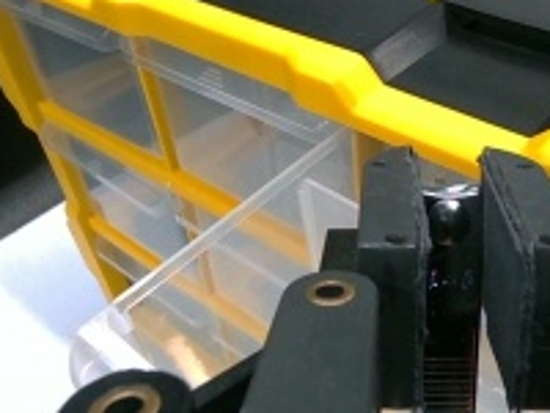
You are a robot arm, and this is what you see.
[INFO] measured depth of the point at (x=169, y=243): 381 millimeters
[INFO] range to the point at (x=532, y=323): 74 millimeters
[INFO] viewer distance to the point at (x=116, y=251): 444 millimeters
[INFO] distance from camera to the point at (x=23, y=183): 1585 millimeters
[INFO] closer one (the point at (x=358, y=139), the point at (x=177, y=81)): The point at (x=358, y=139)
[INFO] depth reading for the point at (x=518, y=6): 204 millimeters
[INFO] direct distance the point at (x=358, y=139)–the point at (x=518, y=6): 80 millimeters
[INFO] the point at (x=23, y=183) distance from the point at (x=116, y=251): 1244 millimeters
